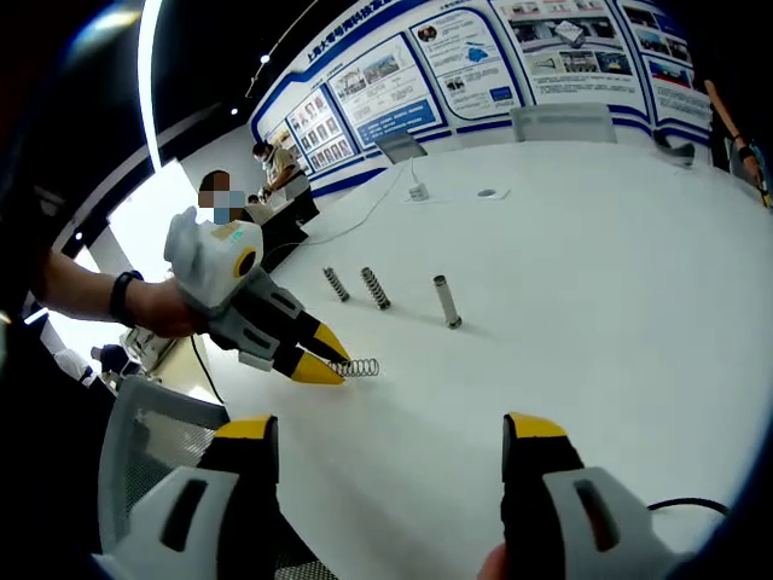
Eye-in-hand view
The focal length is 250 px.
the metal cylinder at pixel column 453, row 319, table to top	5.4 cm
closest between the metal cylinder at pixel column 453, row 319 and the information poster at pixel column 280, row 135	the metal cylinder
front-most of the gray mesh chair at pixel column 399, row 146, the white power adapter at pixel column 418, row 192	the white power adapter
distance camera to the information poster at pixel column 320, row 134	276.5 cm
